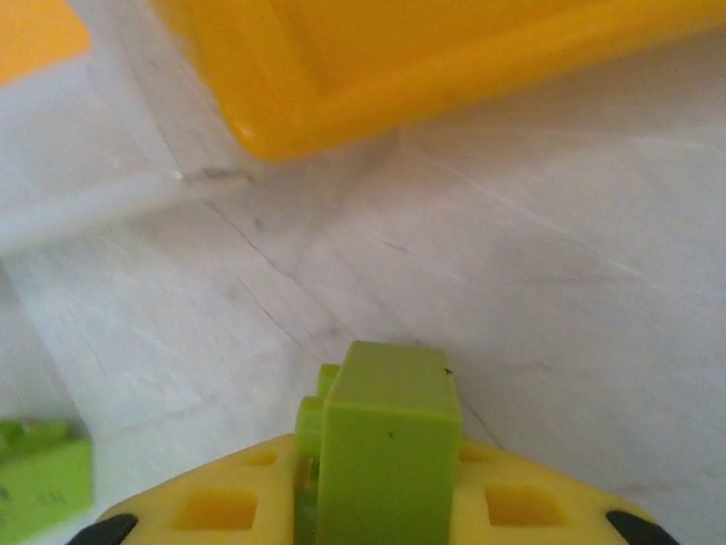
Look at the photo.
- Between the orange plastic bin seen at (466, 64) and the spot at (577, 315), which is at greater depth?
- Checking the orange plastic bin seen at (466, 64) against the spot at (577, 315), the farther from the camera turns out to be the spot at (577, 315).
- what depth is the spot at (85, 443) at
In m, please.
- In camera coordinates, the spot at (85, 443) has a depth of 0.128 metres.
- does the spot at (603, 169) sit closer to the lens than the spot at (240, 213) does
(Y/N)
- Y
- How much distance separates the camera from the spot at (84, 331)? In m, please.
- The estimated depth of the spot at (84, 331) from the camera is 0.132 metres.
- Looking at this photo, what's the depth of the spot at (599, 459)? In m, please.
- The z-distance from the camera to the spot at (599, 459) is 0.093 metres.
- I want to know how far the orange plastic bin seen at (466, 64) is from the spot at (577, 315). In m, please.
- distance from the orange plastic bin seen at (466, 64) to the spot at (577, 315) is roughly 0.054 metres
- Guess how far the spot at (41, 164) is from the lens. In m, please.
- Along the camera's viewing axis, the spot at (41, 164) is 0.086 metres out.
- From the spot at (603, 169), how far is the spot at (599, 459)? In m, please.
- A straight line from the spot at (603, 169) to the spot at (599, 459) would be 0.056 metres long.
